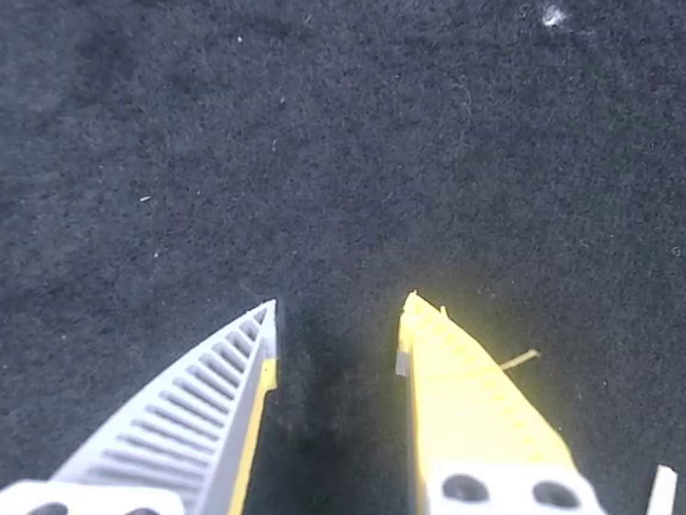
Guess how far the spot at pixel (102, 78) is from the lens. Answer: 13.8 centimetres.
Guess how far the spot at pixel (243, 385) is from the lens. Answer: 10.1 centimetres.
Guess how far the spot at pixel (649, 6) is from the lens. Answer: 17.8 centimetres.
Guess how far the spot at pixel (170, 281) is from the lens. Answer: 14.3 centimetres.
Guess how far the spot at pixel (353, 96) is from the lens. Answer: 15.4 centimetres.
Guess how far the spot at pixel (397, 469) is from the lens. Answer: 15.8 centimetres.
